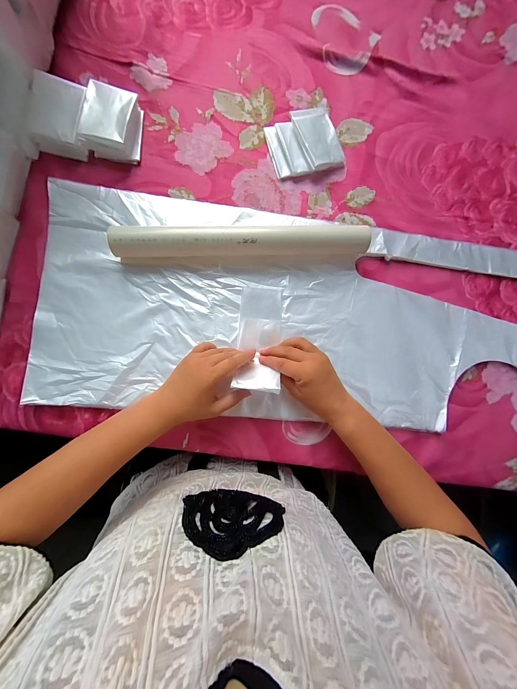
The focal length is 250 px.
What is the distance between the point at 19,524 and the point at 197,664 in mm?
215

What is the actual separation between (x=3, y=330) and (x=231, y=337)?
0.31 meters

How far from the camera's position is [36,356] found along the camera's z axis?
33.9 centimetres

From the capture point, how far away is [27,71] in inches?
12.69

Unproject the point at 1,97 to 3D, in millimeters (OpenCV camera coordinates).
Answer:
(-314, -302, 303)

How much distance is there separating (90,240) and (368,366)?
0.45 m

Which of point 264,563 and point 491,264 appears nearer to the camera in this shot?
point 264,563

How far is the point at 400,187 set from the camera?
414 millimetres

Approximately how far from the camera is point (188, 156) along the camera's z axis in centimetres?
38.2

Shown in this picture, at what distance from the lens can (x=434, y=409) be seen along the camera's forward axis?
38.3cm

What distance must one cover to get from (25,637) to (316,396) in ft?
1.01

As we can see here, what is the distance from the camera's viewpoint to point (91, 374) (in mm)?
346

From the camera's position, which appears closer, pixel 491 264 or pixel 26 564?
pixel 26 564

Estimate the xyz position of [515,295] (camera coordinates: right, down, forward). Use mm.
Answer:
(433, -83, 417)

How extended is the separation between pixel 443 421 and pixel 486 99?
56.3cm

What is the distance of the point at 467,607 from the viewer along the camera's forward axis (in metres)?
0.19

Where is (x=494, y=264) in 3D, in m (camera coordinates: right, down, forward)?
(0.391, -0.132, 0.411)

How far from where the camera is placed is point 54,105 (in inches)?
13.26

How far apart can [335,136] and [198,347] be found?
396 millimetres

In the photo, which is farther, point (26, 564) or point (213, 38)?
point (213, 38)

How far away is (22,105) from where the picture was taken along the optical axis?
32.5 cm
